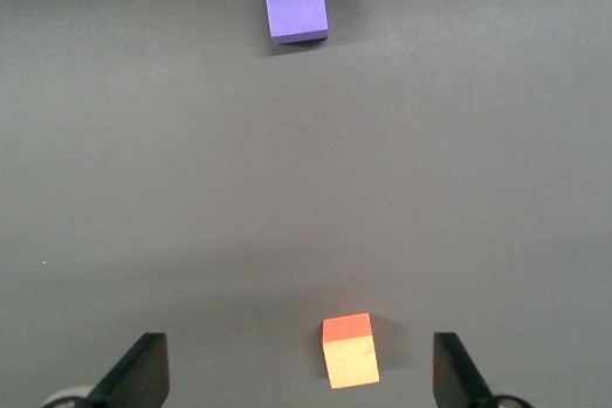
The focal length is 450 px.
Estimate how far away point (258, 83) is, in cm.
54.2
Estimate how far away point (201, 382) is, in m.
0.62
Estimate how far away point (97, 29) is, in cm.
53.6
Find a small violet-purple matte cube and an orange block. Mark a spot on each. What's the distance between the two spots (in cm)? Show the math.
Small violet-purple matte cube: at (296, 5), depth ≈ 47.4 cm
Orange block: at (348, 333), depth ≈ 55.1 cm
Difference in the image plane ≈ 37.4 cm
Depth difference = 55.1 − 47.4 = 7.7 cm
Straight-line distance = √(difference in the image plane² + depth difference²) = √(37.4² + 7.7²) = 38.2 cm
